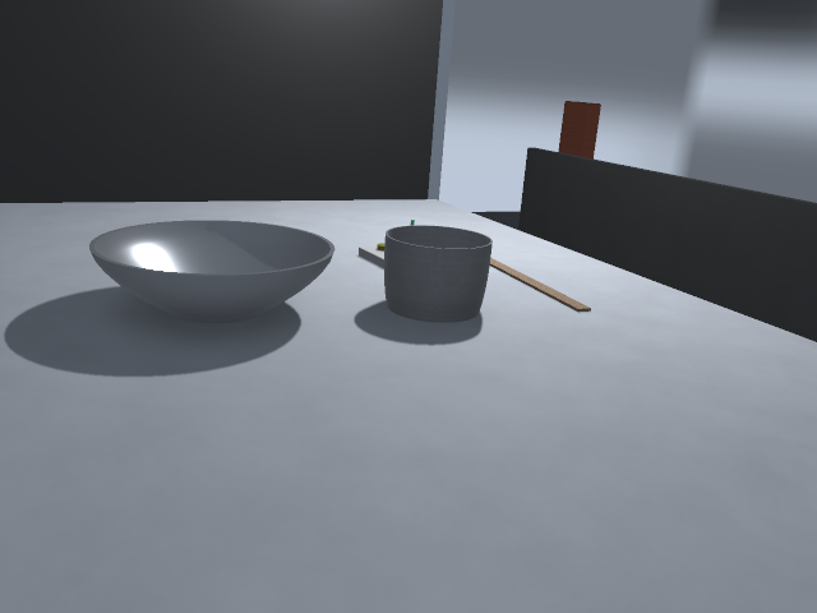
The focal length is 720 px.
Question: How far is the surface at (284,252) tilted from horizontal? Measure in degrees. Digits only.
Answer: 48

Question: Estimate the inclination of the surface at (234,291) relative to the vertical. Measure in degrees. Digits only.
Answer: 37

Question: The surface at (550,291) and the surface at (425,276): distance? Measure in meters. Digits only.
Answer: 0.209

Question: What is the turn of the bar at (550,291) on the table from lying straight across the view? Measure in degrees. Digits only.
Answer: 67

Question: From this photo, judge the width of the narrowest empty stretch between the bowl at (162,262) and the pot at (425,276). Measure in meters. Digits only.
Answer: 0.053

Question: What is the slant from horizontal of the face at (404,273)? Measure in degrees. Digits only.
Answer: 87

